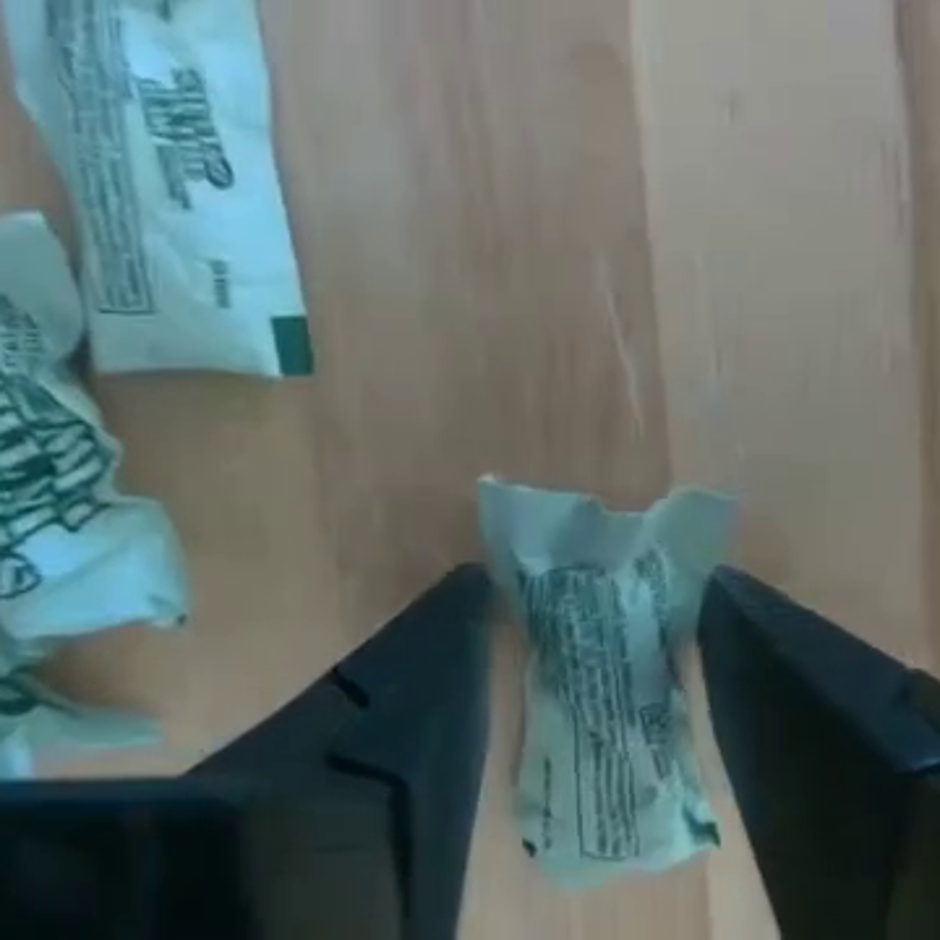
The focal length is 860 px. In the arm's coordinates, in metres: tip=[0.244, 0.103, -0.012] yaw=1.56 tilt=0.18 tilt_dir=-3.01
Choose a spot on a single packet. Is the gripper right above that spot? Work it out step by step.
Single packet: at (601, 682)
Where the gripper would land: (615, 612)
Error right in the image ≈ -0.002 m
Error up in the image ≈ -0.008 m
Image right, in the arm's axes = (cos(yaw), sin(yaw)) = (cos(1.56), sin(1.56)) = (0.011, 1.000)
Image up, in the arm's axes = (-sin(yaw), cos(yaw)) = (-1.000, 0.011)
Move = error right × image right + error up × image up = -0.002 × (0.011, 1.000) + (-0.008) × (-1.000, 0.011) = (0.008, -0.002) m
Target = tip + move = (0.244, 0.103) + (0.008, -0.002) = (0.252, 0.101) m
Distance to move = √(0.008² + (-0.002)²) = 0.008 m
Lined up (within 0.02 m)? 0.008 < 0.02, so yes
